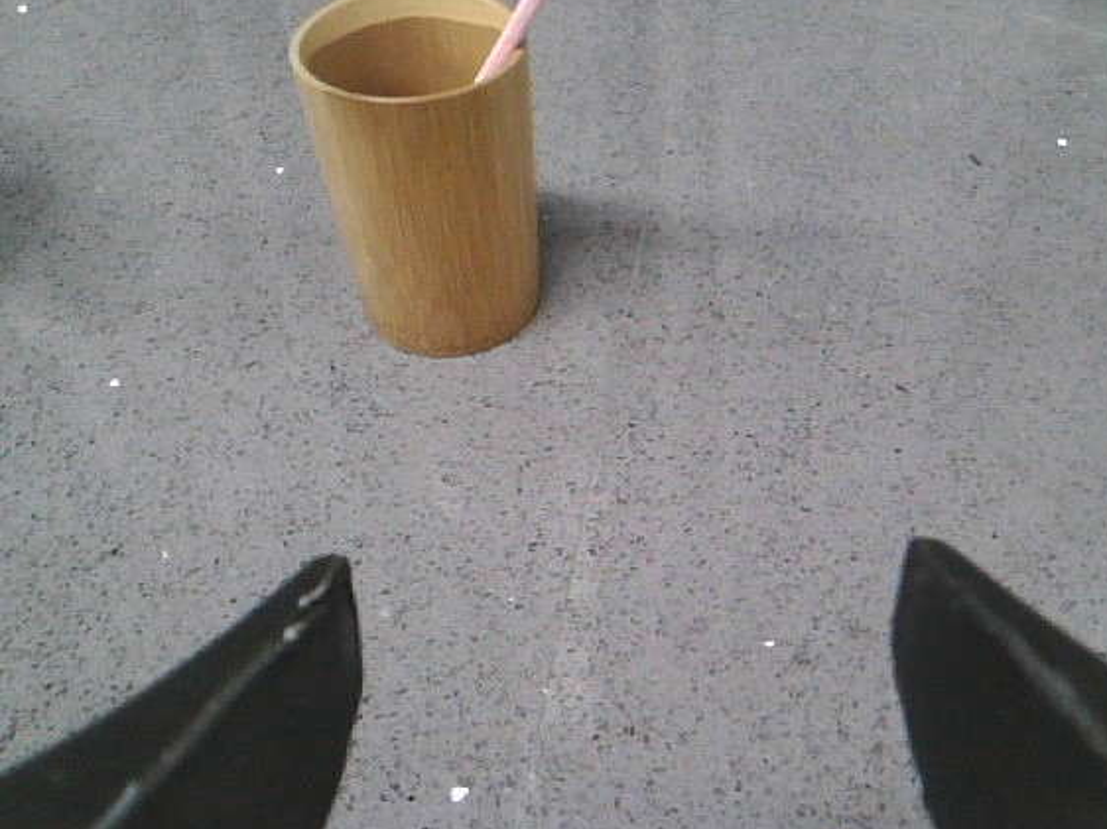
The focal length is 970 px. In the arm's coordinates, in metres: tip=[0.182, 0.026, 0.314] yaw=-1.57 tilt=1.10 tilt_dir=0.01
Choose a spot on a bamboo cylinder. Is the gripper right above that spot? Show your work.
Bamboo cylinder: at (426, 152)
Where the gripper would land: below the image
Gap right in the image ≈ -0.075 m
Gap up in the image ≈ 0.222 m
Image right, in the arm's axes = (cos(yaw), sin(yaw)) = (cos(-1.57), sin(-1.57)) = (0.001, -1.000)
Image up, in the arm's axes = (-sin(yaw), cos(yaw)) = (1.000, 0.001)
Move = gap right · image right + gap up · image up = -0.075 · (0.001, -1.000) + 0.222 · (1.000, 0.001) = (0.222, 0.075) m
New position = tip + move = (0.182, 0.026) + (0.222, 0.075) = (0.404, 0.101) m
Distance to move = √(0.222² + 0.075²) = 0.234 m
Lined up (within 0.02 m)? 0.234 ≥ 0.02, so no
